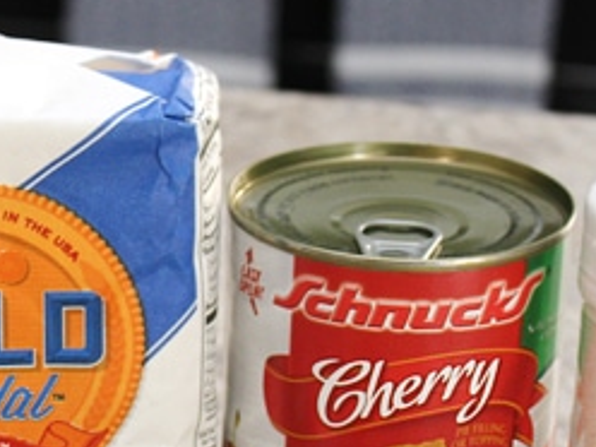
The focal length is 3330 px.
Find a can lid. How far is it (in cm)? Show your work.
Location: (400, 205)
Endpoints: (231, 198), (573, 212)
Apparent size = sqrt((573 - 231)^2 + (212 - 198)^2) = 342 px
Actual size: about 8.2 cm
Depth = focal length * actual size / apparent size = 3330 * 8.2 / 342 = 79.8 cm
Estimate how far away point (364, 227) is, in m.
0.789
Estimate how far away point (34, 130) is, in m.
0.764
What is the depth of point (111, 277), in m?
0.781
